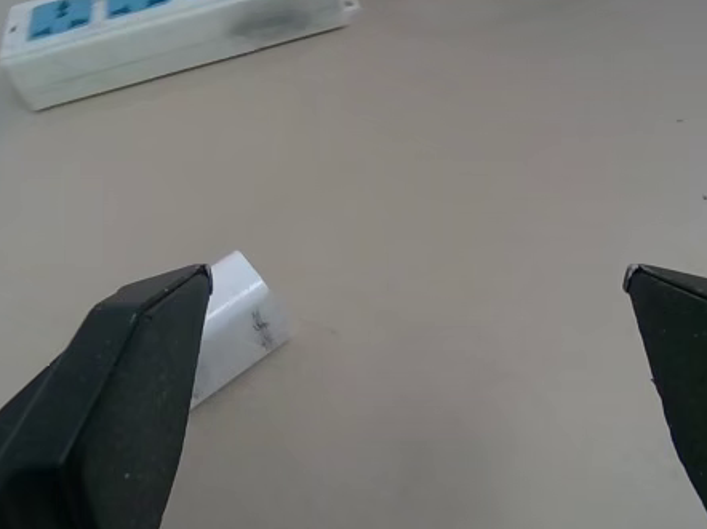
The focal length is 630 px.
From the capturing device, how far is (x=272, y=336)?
0.700 ft

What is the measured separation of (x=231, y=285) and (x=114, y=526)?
0.135 m

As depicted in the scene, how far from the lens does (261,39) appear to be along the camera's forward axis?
1.042 feet

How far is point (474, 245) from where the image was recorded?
0.771 feet

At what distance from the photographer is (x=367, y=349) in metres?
0.217

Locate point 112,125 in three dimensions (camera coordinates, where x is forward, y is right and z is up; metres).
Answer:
(0.313, -0.120, 0.070)

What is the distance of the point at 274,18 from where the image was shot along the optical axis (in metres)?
0.310

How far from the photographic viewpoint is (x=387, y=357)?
0.701 feet

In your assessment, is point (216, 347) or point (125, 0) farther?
point (125, 0)

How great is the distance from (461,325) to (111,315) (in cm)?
15.5

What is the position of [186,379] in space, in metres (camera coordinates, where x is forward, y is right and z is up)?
(0.091, -0.024, -0.016)

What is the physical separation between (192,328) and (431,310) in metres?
0.136

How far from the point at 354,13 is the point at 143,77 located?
0.381ft

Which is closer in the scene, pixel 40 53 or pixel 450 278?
pixel 450 278

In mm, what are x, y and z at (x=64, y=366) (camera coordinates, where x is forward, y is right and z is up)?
(67, -31, -11)

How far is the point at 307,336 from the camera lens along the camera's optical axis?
225mm

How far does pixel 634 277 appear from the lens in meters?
0.099

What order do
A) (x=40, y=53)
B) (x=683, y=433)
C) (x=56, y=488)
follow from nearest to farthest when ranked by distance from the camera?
(x=56, y=488) → (x=683, y=433) → (x=40, y=53)

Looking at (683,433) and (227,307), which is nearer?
(683,433)

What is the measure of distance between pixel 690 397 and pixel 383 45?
26.6cm

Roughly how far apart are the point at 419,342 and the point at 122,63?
0.215 m

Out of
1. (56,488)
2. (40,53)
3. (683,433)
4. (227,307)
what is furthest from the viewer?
(40,53)

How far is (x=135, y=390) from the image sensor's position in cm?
7.1
